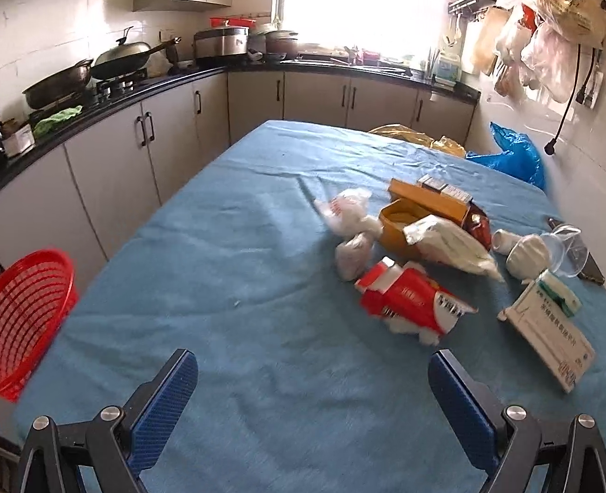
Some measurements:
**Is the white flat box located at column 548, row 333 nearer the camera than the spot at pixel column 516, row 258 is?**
Yes.

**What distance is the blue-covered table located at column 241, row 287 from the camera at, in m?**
0.246 m.

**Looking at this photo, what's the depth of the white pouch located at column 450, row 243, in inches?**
9.5 in.

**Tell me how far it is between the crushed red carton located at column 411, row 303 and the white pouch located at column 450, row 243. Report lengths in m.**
0.079 m.

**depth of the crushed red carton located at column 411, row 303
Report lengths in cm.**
20.9 cm.

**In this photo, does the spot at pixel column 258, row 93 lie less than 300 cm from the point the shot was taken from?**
Yes.

